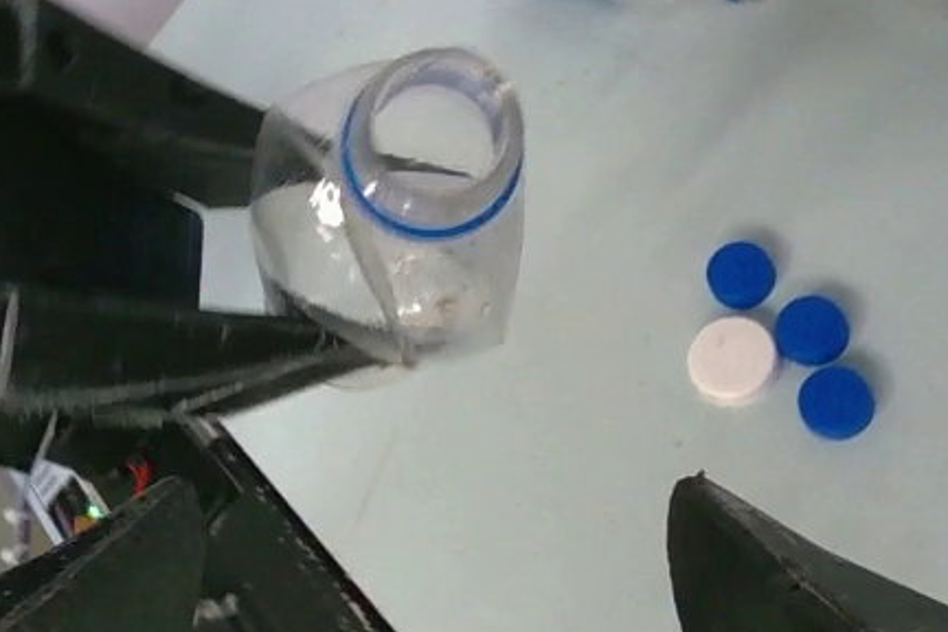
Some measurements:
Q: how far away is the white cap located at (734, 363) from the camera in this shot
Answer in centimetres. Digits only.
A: 42.0
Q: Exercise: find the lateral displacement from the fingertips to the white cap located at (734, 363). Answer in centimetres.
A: right 13.3
